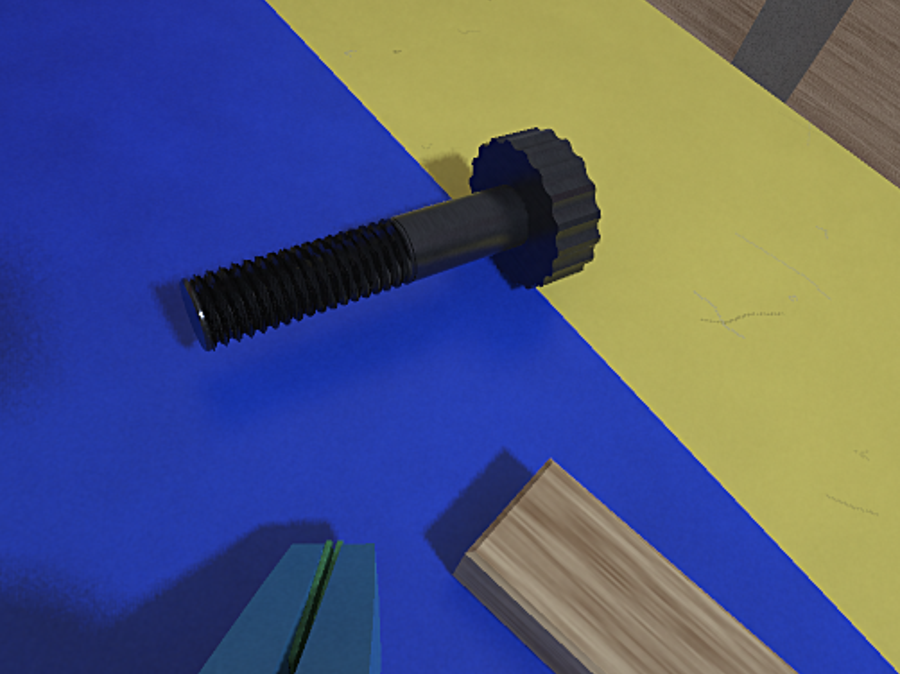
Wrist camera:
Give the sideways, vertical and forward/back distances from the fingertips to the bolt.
right: 0.4 inches, up: 1.8 inches, forward: 1.9 inches
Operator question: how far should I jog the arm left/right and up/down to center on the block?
right: 2.0 inches, down: 0.4 inches
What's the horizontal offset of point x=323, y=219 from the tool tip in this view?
left: 0.7 inches
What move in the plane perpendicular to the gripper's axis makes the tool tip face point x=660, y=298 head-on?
right: 2.9 inches, up: 0.7 inches
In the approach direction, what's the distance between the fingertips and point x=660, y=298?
3.3 inches
